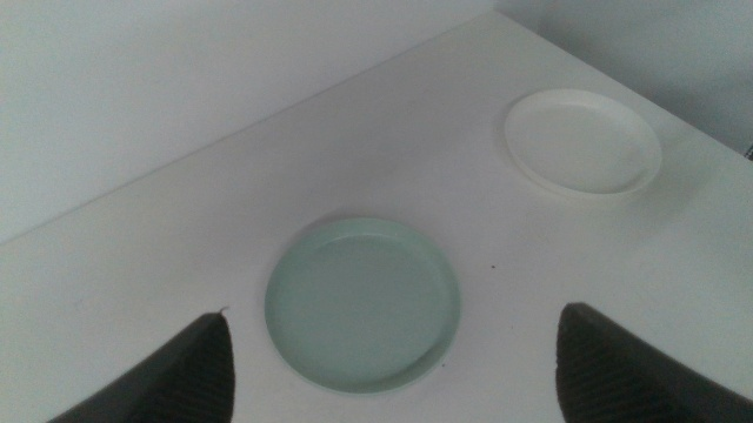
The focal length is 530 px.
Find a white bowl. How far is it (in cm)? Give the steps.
Location: (580, 142)
Edge pixels: (505, 142), (658, 142)
Span in pixels = 658 - 505 = 153 px
True span: about 18.8 cm
Depth = focal length * true span / span in pixels = 530 * 18.8 / 153 = 65.1 cm
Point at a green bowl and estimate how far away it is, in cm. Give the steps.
Location: (361, 302)
Edge pixels: (265, 305), (459, 305)
Span in pixels = 459 - 265 = 194 px
True span: about 19.1 cm
Depth = focal length * true span / span in pixels = 530 * 19.1 / 194 = 52.2 cm
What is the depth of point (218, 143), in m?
0.70
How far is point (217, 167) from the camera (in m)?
0.67
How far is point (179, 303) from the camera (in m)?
0.54
